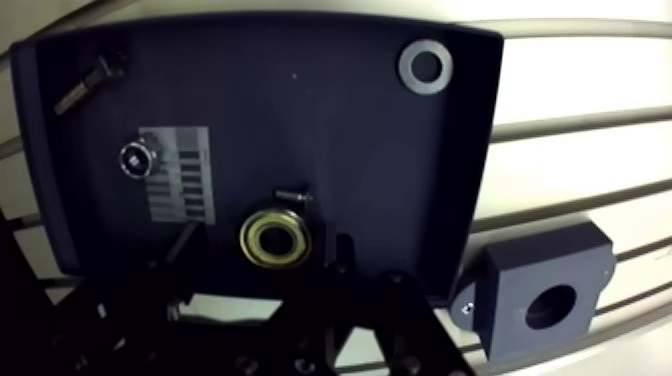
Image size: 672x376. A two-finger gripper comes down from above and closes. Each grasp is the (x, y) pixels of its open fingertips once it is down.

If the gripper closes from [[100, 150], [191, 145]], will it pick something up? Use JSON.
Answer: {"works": true}

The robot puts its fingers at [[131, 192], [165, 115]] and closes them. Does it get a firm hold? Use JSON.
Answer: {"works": true}

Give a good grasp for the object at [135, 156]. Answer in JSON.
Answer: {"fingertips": [[120, 121], [170, 188]]}

